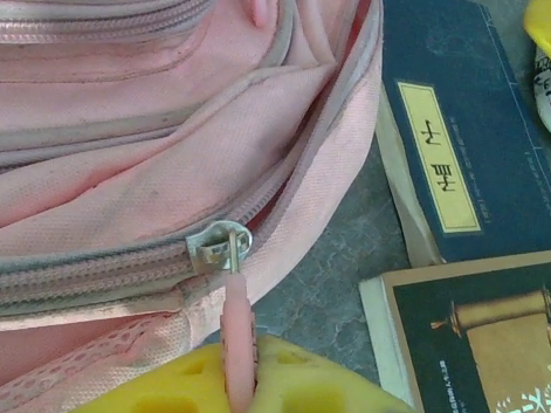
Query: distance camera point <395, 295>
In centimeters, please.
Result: 21.9 cm.
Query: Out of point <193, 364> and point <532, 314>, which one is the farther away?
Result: Point <532, 314>.
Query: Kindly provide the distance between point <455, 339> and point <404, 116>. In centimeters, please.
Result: 12.3 cm.
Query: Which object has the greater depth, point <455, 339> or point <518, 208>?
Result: Point <518, 208>.
